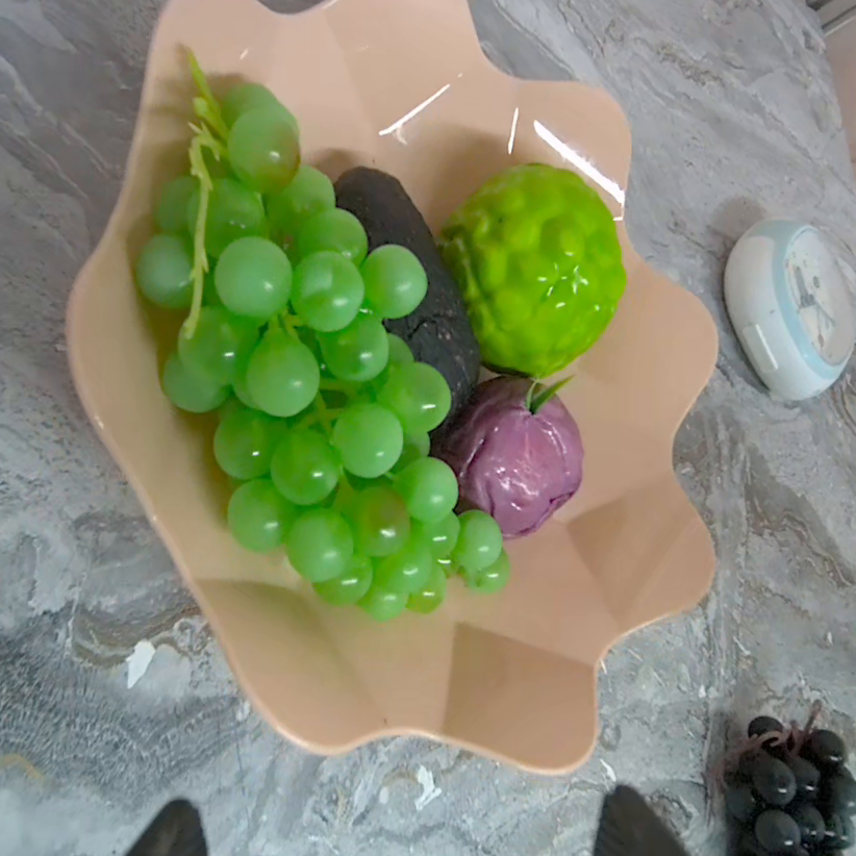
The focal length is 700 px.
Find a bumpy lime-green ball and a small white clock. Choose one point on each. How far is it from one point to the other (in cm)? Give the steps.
Bumpy lime-green ball: pixel (527, 245), depth ≈ 22.2 cm
Small white clock: pixel (790, 305), depth ≈ 40.5 cm
Difference in the image plane ≈ 18.5 cm
Depth difference = 40.5 − 22.2 = 18.3 cm
Distance = √(difference in the image plane² + depth difference²) = √(18.5² + 18.3²) = 26.0 cm
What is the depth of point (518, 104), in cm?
26.6
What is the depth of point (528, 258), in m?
0.222
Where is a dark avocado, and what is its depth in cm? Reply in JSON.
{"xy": [436, 331], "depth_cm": 21.4}
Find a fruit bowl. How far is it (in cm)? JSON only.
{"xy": [478, 675], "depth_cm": 23.0}
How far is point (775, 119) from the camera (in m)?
0.516
